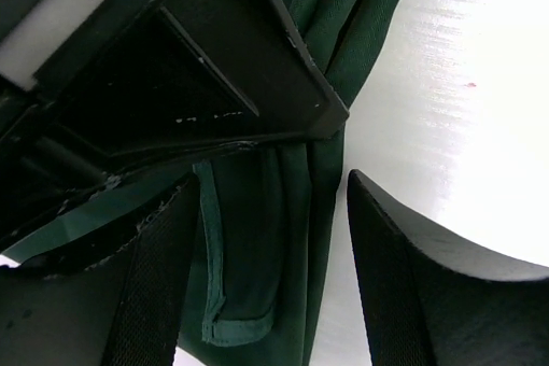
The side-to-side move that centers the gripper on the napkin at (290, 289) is 0.3 inches to the right.
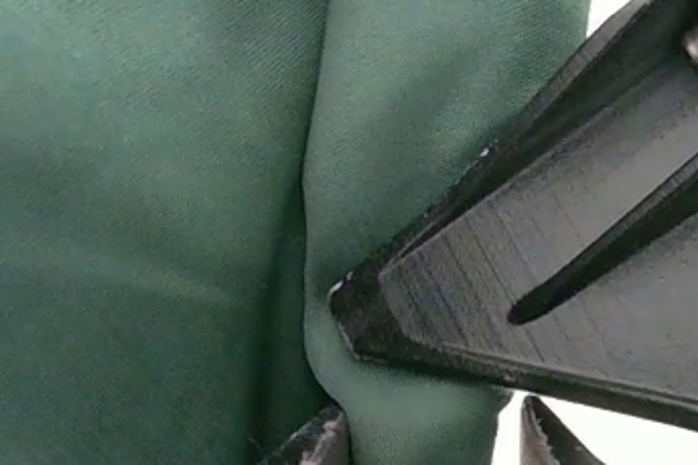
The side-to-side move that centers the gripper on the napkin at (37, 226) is 1.9 inches to the left.
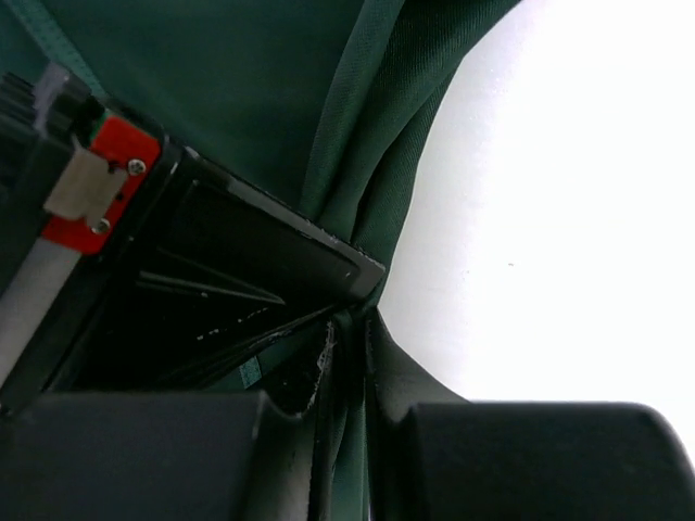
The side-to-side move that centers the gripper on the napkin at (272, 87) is 0.9 inches to the left.
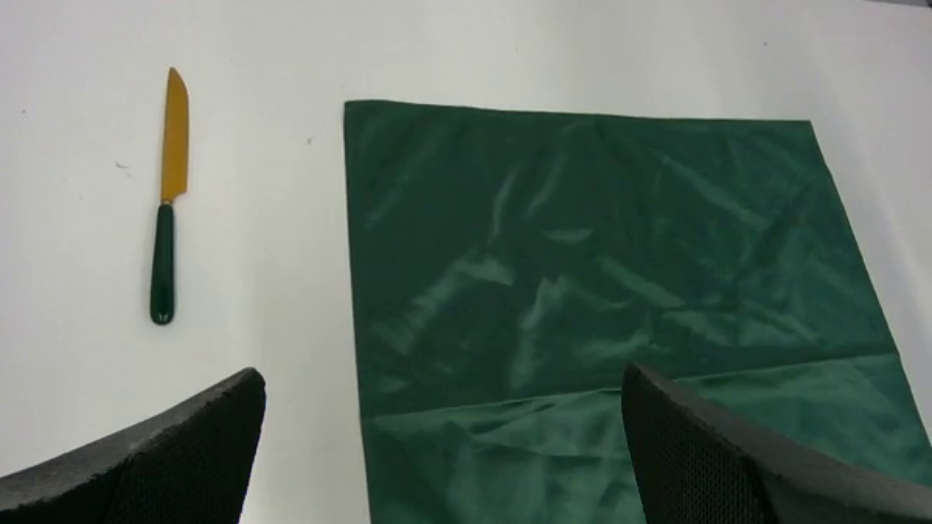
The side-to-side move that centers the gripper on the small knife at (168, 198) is 7.2 inches to the left.
